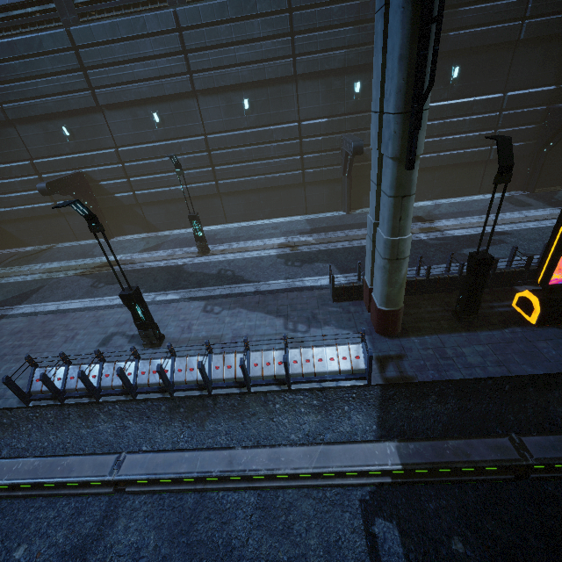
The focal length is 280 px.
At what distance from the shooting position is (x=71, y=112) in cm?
1744

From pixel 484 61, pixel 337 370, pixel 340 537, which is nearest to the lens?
pixel 340 537

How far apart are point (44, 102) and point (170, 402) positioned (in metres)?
20.0

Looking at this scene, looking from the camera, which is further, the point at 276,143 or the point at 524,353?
the point at 276,143

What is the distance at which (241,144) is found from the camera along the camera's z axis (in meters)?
18.0

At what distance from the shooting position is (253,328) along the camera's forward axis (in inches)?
423

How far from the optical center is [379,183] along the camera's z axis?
8109 millimetres

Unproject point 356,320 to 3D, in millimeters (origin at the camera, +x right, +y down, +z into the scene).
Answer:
(2787, 1450, 10430)

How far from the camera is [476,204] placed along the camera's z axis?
1825cm

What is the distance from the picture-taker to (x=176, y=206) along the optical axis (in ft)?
67.3

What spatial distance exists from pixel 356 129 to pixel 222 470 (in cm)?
1862

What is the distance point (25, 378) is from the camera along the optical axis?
396 inches

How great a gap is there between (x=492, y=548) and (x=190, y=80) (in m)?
22.3

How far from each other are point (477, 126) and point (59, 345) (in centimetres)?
2492

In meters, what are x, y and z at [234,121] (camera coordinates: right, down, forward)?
(-2.93, -9.93, 17.52)

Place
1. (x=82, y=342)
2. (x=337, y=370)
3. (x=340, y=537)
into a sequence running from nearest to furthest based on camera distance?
(x=340, y=537), (x=337, y=370), (x=82, y=342)

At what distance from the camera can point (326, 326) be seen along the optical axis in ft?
34.0

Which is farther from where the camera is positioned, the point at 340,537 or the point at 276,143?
the point at 276,143

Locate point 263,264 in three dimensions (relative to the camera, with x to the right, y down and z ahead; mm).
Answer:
(-911, -864, 14953)

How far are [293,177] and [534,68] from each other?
48.1ft

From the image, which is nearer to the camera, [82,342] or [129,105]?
[82,342]

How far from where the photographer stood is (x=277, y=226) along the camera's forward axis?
19.4 metres

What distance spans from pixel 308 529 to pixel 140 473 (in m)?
4.33
